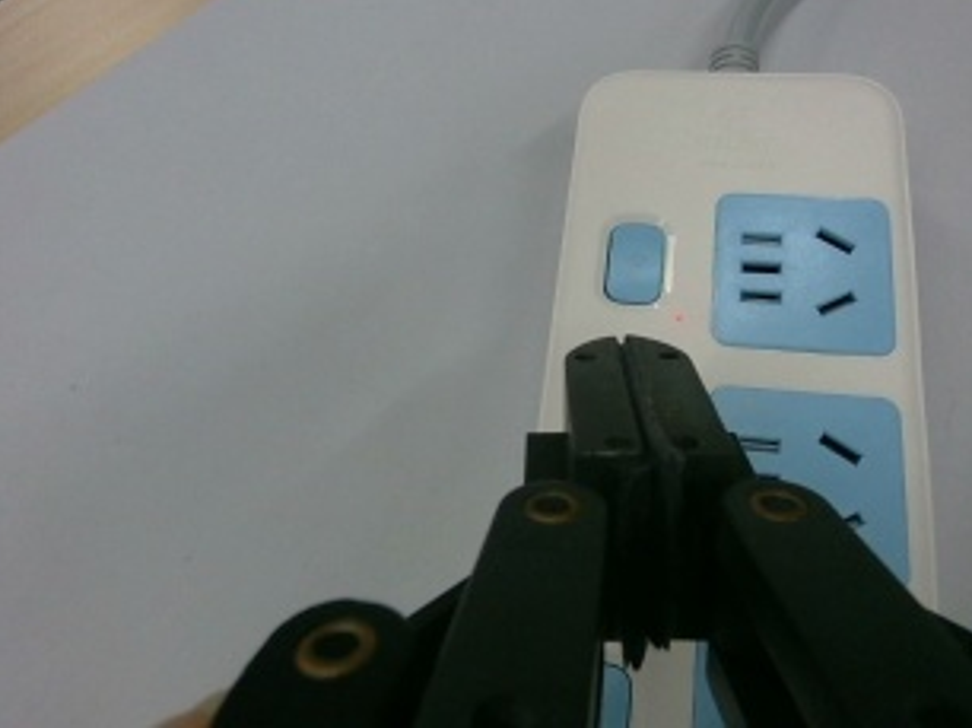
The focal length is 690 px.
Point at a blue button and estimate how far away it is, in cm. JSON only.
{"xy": [633, 281], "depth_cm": 14.2}
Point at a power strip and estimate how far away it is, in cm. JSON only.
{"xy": [735, 246], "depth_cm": 14.1}
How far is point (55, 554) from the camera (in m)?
0.162
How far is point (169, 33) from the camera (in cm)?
22.6
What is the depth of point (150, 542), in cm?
16.1
